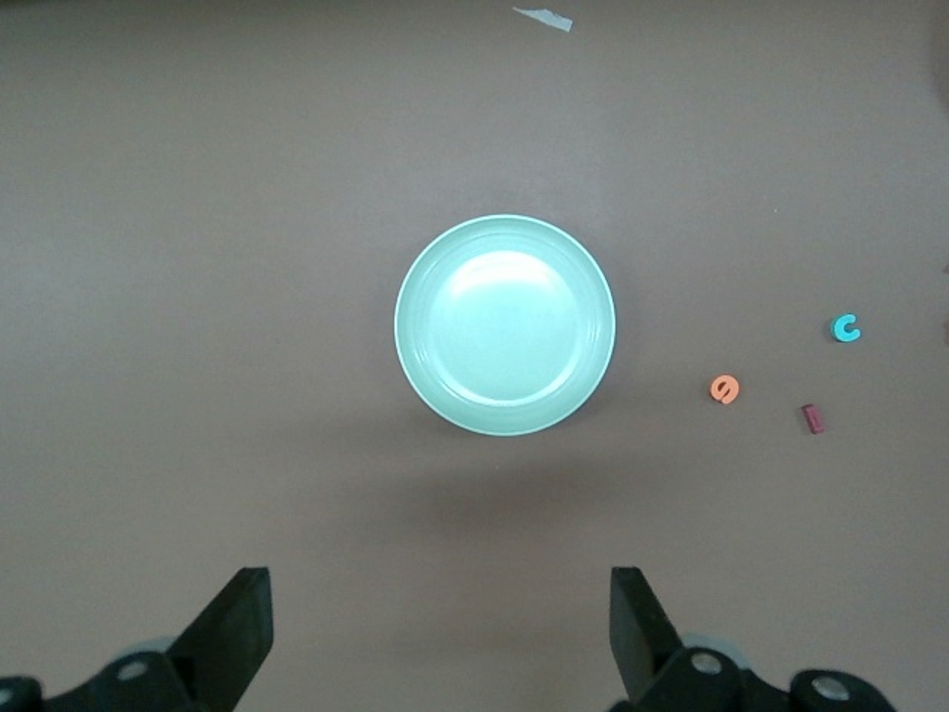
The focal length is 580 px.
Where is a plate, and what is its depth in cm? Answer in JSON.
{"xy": [506, 315], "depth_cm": 53.2}
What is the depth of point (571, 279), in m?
0.522
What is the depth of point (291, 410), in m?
0.555
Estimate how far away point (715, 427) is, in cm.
54.1
